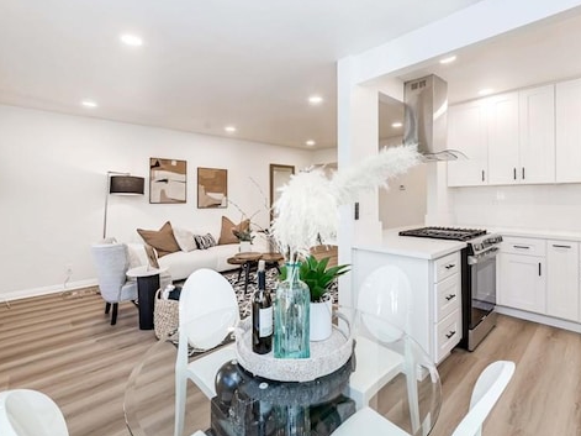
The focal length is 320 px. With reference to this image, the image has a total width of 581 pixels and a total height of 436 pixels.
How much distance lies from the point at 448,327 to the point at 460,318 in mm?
262

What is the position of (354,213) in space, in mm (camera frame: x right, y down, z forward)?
(540, -46, 2709)

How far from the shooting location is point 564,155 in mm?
3250

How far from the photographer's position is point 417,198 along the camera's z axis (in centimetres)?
633

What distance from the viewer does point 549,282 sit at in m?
3.13

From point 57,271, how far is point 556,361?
565 centimetres

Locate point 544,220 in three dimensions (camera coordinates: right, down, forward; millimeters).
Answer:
(2855, 22, 3604)

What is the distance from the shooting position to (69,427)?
71.5 inches

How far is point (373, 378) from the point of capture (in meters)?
1.37

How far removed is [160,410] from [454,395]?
1.83m

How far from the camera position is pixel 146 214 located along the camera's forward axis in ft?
17.2

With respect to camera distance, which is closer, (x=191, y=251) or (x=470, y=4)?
(x=470, y=4)

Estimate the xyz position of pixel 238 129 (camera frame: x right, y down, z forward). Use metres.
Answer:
(-0.91, -1.56, 5.52)

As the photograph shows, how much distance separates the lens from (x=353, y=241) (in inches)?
106

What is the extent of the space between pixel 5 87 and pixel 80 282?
2640 mm

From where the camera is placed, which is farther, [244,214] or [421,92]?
[244,214]

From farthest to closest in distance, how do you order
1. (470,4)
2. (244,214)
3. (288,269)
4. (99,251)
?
(244,214)
(99,251)
(470,4)
(288,269)

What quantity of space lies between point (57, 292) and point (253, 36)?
4261mm

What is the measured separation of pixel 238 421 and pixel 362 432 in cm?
43

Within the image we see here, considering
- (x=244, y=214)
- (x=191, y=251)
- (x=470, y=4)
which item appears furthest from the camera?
(x=244, y=214)

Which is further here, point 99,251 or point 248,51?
point 99,251

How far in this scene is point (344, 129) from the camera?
2.70m

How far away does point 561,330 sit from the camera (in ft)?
10.2
